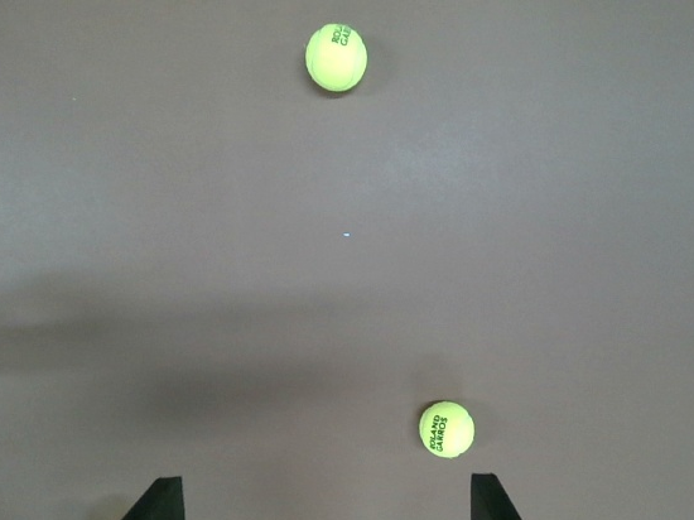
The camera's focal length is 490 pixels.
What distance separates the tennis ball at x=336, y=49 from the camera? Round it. It's roughly 21 inches from the lens.
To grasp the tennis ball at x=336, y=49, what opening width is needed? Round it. Approximately 3 inches.
